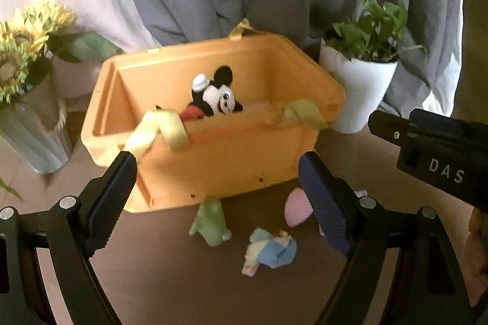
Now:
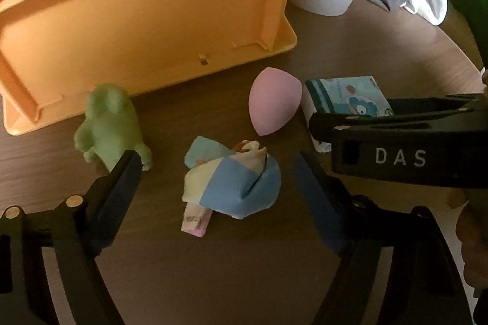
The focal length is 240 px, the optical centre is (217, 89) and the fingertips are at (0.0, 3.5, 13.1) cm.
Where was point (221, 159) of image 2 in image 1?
[268, 240]
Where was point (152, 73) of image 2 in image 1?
[229, 186]
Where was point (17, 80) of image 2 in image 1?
[143, 183]
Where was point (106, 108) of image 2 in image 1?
[210, 211]
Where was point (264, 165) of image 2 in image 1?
[289, 243]
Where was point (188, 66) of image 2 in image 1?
[251, 182]
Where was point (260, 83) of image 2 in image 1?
[291, 198]
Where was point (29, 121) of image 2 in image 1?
[146, 206]
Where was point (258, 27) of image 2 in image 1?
[295, 159]
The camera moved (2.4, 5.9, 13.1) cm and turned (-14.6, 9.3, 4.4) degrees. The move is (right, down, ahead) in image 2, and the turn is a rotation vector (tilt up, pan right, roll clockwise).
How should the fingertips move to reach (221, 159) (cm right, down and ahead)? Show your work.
In image 1: (268, 240)
Lens distortion: too large to triangulate
Depth by eye ≈ 11.4 cm
Right of the camera = (x - centre x) * depth / focal length = (221 - 217) * 11.4 / 240 = 0.2 cm
Down from the camera = (y - centre y) * depth / focal length = (159 - 89) * 11.4 / 240 = 3.3 cm
Offset = (right, down, depth) - fingertips = (0.2, 3.3, 11.4) - (0.0, 3.5, 13.1) = (0.2, -0.2, -1.7) cm
Would closing now pinch that exact spot? yes
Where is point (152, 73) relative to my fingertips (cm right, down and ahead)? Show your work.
In image 1: (229, 186)
Lens distortion: too large to triangulate
Depth by eye ≈ 18.4 cm
Right of the camera = (x - centre x) * depth / focal length = (152 - 217) * 18.4 / 240 = -5.0 cm
Down from the camera = (y - centre y) * depth / focal length = (73 - 89) * 18.4 / 240 = -1.2 cm
Offset = (right, down, depth) - fingertips = (-5.0, -1.2, 18.4) - (0.0, 3.5, 13.1) = (-5.0, -4.7, 5.3) cm
Would closing now pinch that exact spot? no
